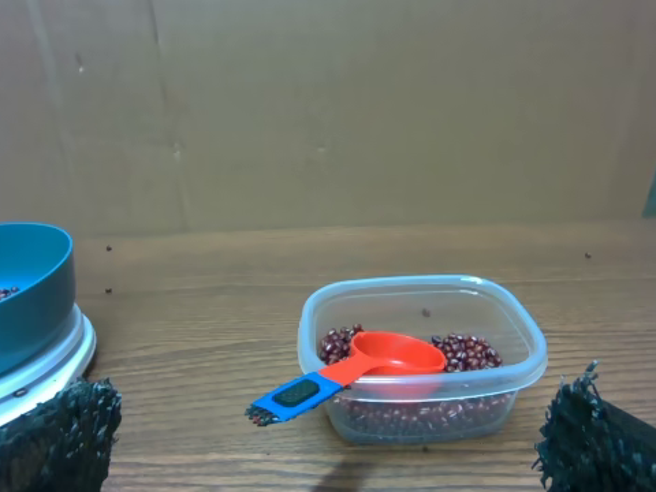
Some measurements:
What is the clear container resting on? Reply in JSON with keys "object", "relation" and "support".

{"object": "clear container", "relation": "on", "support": "wooden table"}

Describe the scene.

A clear plastic container holding dark red beans sits on a wood-grain table, with an orange-red scoop lying in it. Part of a blue bowl on a white base shows at the left, and a few stray beans are scattered on the table. Dark, frayed-looking gripper fingers poke in at the lower corners, and a plain brownish panel stands behind.

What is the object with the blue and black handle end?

It is a measuring scoop with an orange-red bowl.

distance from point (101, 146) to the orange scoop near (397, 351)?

481 mm

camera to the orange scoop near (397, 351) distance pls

320 mm

